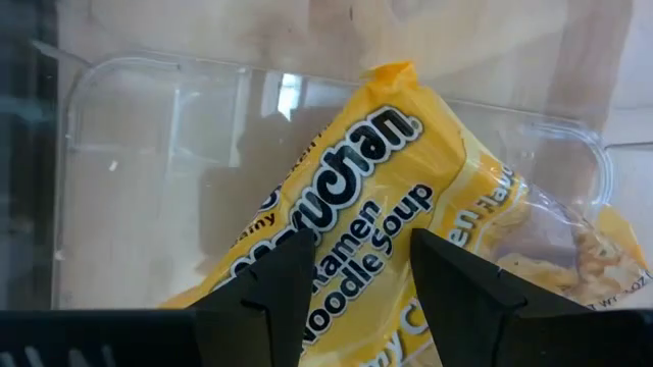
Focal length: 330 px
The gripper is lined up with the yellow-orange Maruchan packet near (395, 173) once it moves 9 mm right and 26 mm up.
